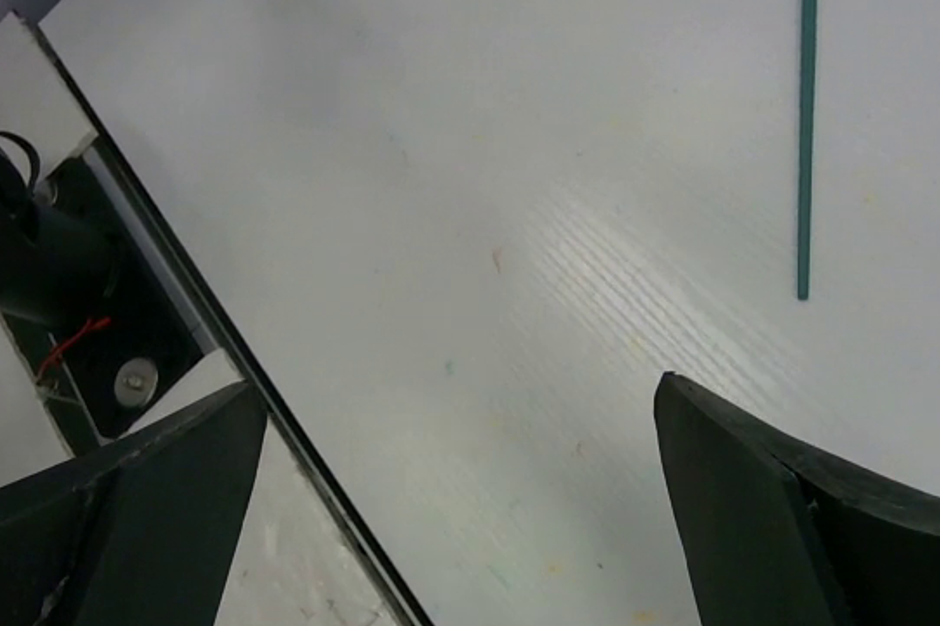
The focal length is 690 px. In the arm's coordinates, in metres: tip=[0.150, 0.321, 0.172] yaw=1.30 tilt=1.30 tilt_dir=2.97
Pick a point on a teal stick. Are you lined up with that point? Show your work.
Teal stick: pixel (809, 66)
Spot straight below the gripper: (595, 490)
Error right in the picture: about 0.111 m
Error up in the picture: about 0.174 m
Picture right, in the arm's axes = (cos(yaw), sin(yaw)) = (cos(1.30), sin(1.30)) = (0.267, 0.964)
Picture up, in the arm's axes = (-sin(yaw), cos(yaw)) = (-0.964, 0.267)
Move = error right * picture right + error up * picture up = 0.111 * (0.267, 0.964) + 0.174 * (-0.964, 0.267) = (-0.138, 0.153) m
Target = tip + move = (0.150, 0.321) + (-0.138, 0.153) = (0.012, 0.474) m
Length of the move = sqrt((-0.138)^2 + 0.153^2) = 0.206 m
Lined up (within 0.02 m)? 0.206 >= 0.02, so no
